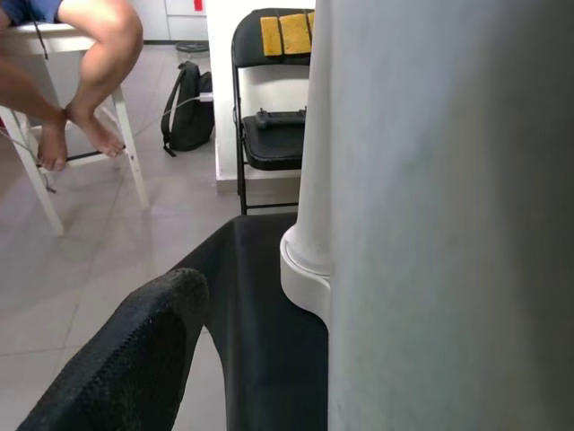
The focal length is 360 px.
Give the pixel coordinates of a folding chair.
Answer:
(268, 134)

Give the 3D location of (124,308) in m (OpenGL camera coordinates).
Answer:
(-0.034, -0.020, -0.075)

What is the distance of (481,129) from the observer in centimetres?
11.2

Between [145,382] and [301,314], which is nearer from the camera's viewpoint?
[145,382]

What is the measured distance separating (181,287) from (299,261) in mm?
212

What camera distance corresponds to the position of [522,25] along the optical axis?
3.97 inches

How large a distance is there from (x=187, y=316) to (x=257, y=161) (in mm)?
900

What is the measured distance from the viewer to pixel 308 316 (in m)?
0.305

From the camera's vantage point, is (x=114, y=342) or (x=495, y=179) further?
(x=495, y=179)

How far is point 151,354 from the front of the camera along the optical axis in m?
0.070

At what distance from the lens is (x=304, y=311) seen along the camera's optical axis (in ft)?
1.016

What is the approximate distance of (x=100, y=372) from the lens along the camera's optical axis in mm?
62

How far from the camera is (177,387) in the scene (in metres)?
0.077

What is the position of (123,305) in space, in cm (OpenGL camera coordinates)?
(-3.5, -1.9, -7.6)

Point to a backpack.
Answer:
[185, 118]

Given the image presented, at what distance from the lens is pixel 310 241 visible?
28.4cm

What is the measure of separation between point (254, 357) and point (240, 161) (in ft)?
2.954

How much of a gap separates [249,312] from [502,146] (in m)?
0.248

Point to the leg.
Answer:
(448, 225)
